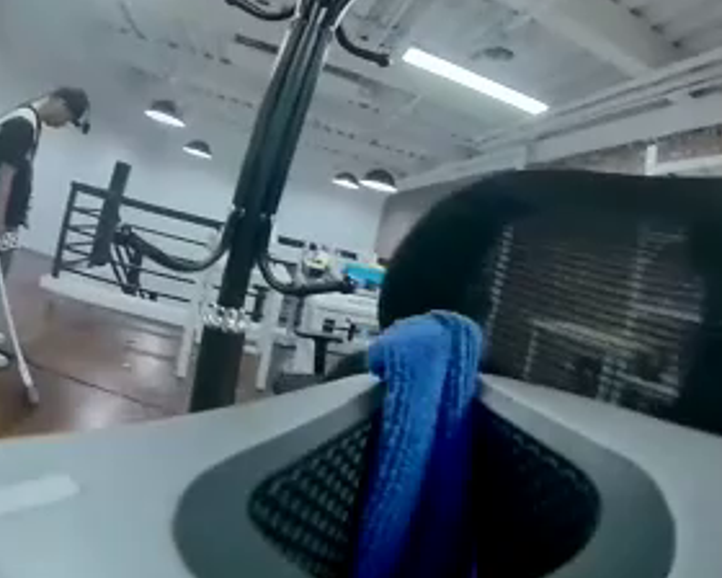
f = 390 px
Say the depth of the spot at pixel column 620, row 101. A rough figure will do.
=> 2.4 meters
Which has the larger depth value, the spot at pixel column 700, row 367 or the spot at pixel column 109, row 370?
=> the spot at pixel column 109, row 370
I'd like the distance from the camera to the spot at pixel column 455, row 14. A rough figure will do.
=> 2.4 meters
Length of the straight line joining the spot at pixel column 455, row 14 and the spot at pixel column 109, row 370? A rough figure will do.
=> 3.5 meters
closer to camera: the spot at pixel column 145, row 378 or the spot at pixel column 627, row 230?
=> the spot at pixel column 627, row 230
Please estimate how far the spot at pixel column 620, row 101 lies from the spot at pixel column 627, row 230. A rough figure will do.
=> 3.2 meters
